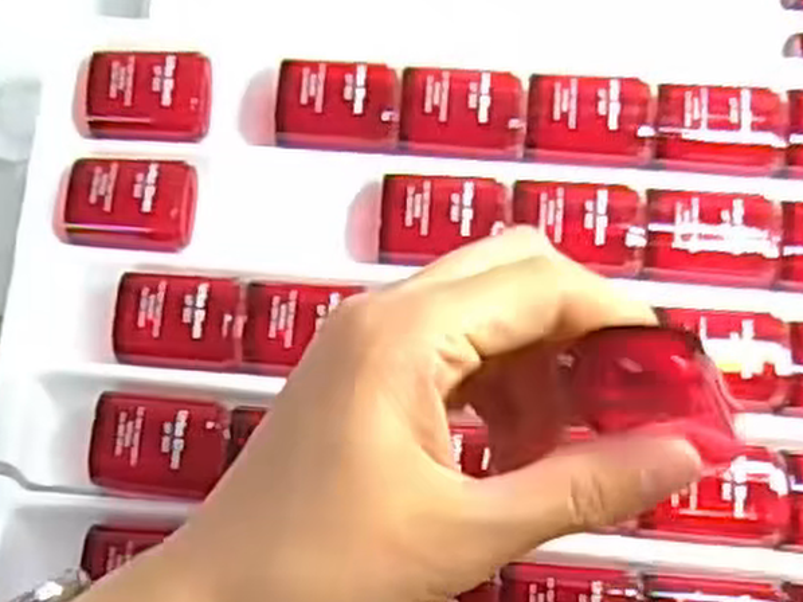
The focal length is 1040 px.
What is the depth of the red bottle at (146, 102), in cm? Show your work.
Edge pixels: (80, 96), (212, 96)
Actual size ≈ 4.6 cm
Apparent size = 212 − 80 = 132 px
Distance = focal length × actual size / apparent size = 1040 × 4.6 / 132 = 36.2 cm
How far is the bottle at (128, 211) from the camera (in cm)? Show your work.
Edge pixels: (60, 204), (196, 204)
Actual size ≈ 4.6 cm
Apparent size = 196 − 60 = 136 px
Distance = focal length × actual size / apparent size = 1040 × 4.6 / 136 = 35.2 cm
